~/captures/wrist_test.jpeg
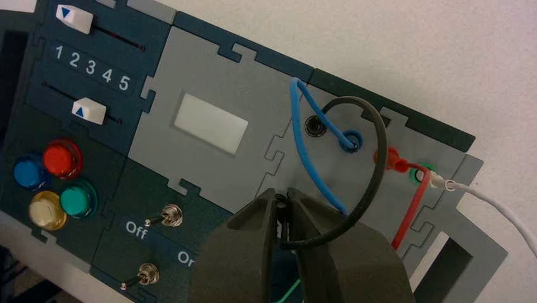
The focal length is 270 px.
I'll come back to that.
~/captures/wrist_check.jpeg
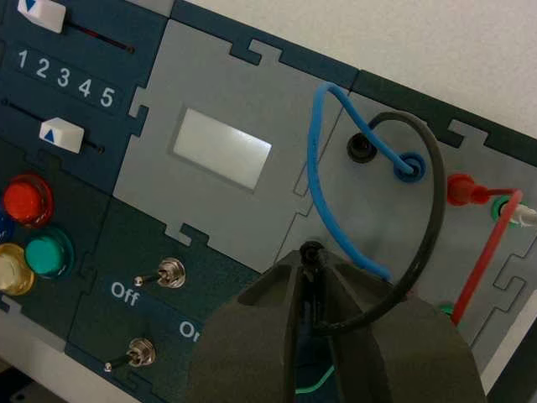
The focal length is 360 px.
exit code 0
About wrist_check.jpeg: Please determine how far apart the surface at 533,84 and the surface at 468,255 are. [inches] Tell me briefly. Looks like 5.2 inches.
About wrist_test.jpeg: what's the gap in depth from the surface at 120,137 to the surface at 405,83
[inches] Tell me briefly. Just about 1.2 inches.
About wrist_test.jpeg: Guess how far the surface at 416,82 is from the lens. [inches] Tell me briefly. About 8.8 inches.
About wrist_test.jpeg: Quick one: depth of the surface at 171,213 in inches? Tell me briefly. Roughly 7.5 inches from the viewpoint.
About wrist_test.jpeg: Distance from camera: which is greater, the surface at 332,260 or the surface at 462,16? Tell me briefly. The surface at 462,16, I'd say.
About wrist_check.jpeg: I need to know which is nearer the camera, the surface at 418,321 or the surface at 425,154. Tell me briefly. It looks like the surface at 418,321 is nearer.
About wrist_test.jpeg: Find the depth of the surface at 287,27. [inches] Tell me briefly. Roughly 9.5 inches from the viewpoint.
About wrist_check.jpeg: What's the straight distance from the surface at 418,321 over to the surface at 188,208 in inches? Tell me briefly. Roughly 5.4 inches in a straight line.
